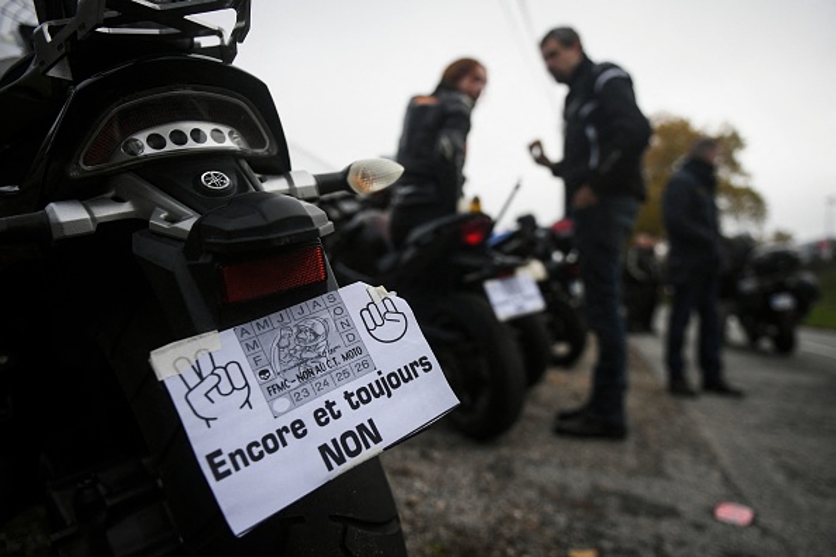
approx. length of the person standing located at (x=597, y=210) (meters) ... 1.8
the dark trousers located at (x=604, y=297) vs the person in hooded jacket located at (x=695, y=267) bigger ... person in hooded jacket
the person in hooded jacket located at (x=695, y=267) vs the dark trousers located at (x=604, y=297) nearer camera ... dark trousers
